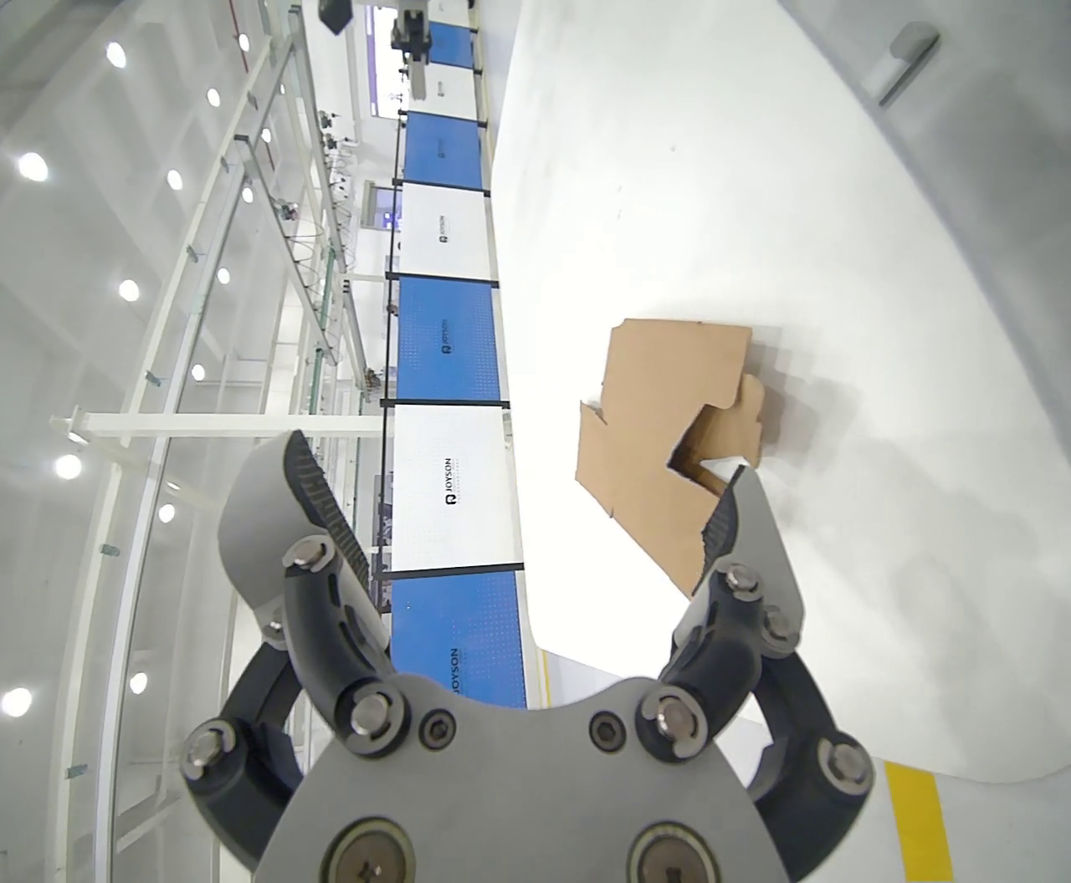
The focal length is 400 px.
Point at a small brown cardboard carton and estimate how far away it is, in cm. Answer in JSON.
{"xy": [682, 403], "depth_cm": 21.3}
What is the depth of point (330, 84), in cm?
524.7
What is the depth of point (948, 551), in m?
0.114
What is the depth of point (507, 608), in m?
2.879
